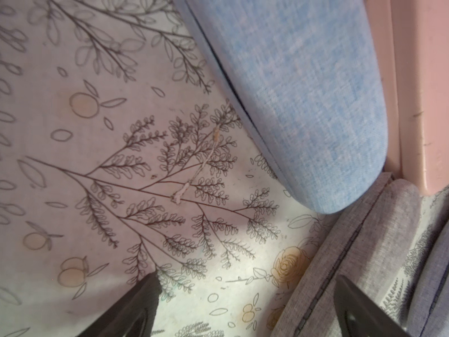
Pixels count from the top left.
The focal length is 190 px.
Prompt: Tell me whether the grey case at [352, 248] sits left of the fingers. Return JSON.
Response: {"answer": false}

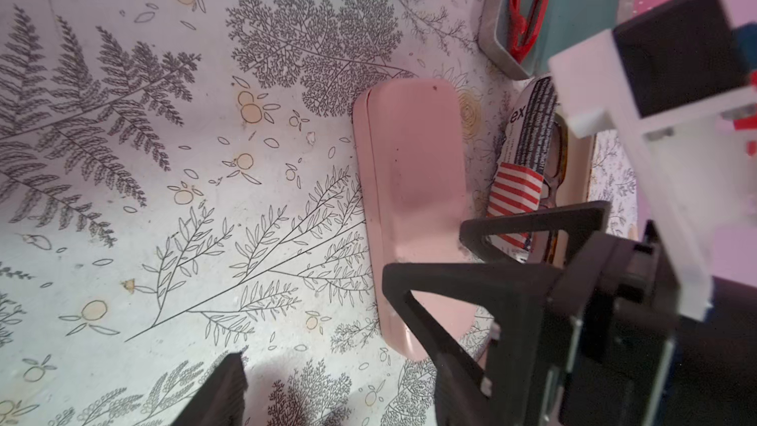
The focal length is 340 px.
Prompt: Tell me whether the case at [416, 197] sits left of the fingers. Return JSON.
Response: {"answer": false}

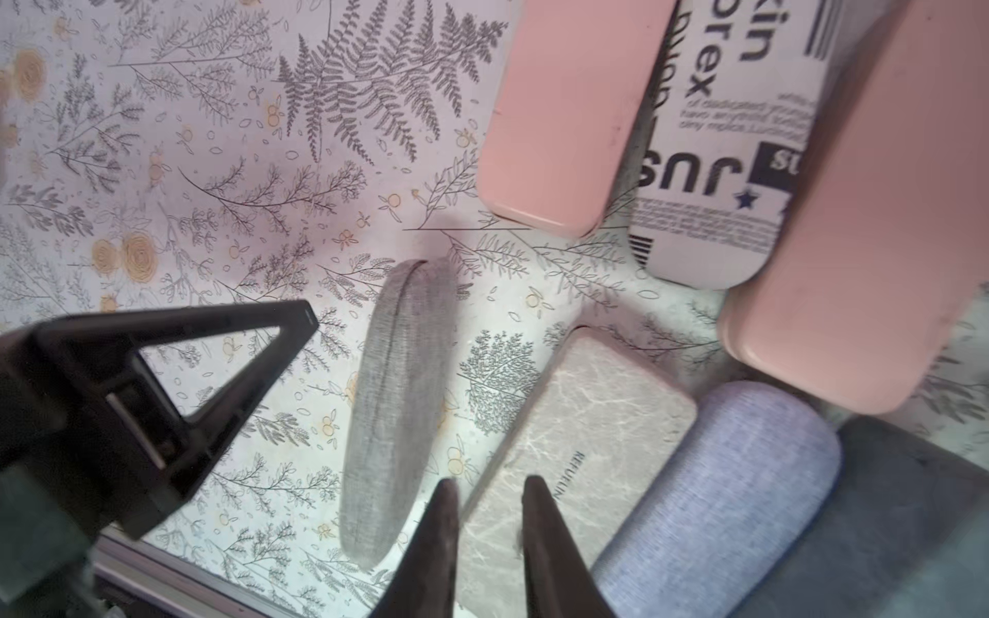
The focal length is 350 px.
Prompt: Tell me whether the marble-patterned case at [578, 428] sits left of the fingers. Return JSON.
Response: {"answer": false}

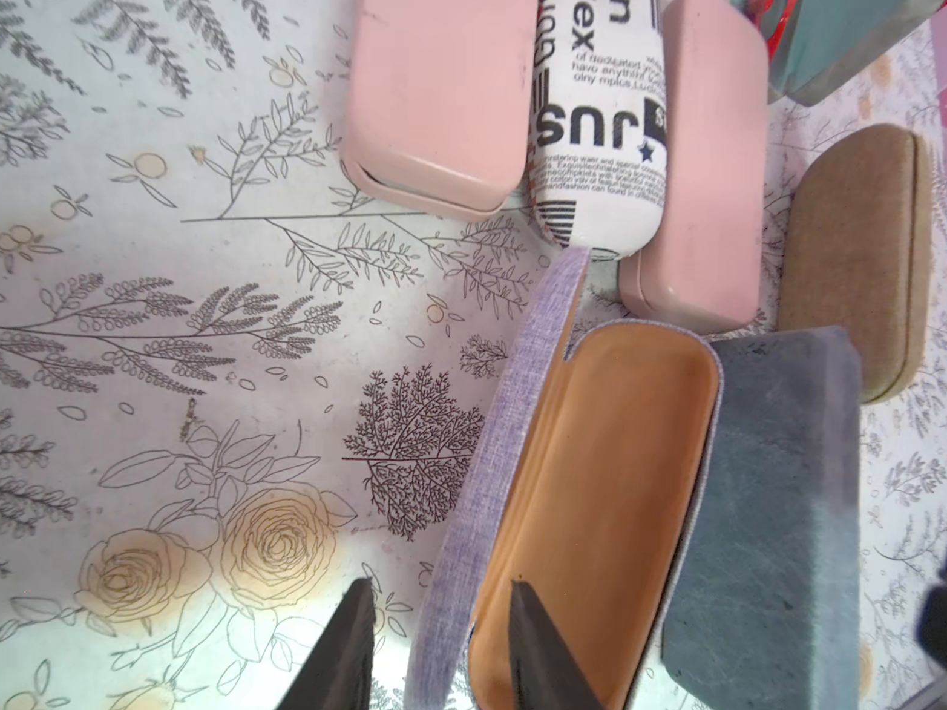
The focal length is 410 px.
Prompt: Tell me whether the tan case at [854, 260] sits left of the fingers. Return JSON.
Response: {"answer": false}

